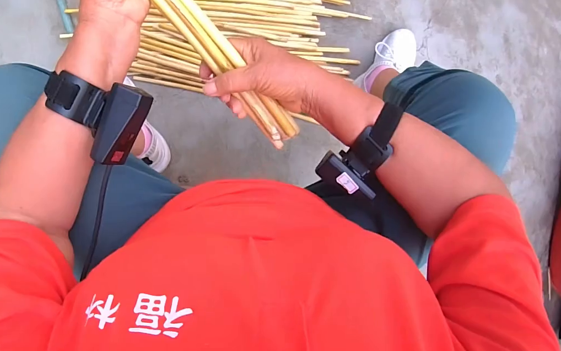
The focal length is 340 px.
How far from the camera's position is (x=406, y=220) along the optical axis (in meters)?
0.37

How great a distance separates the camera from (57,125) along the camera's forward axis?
23.3cm

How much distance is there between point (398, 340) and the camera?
7.10 inches

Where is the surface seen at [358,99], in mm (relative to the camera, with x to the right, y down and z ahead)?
(79, -72, 320)

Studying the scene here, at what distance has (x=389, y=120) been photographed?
31.6cm

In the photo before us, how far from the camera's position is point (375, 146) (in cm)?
32.0

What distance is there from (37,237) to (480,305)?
361 mm

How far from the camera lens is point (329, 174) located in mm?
365

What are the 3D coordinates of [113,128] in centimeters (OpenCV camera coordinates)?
(-13.3, -3.8, 24.7)

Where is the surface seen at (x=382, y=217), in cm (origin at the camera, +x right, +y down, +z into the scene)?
(12.0, 4.8, 38.1)

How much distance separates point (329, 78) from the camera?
31.7 centimetres

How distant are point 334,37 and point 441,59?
33.0 centimetres

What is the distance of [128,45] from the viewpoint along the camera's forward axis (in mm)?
262

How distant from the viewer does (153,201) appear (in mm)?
376
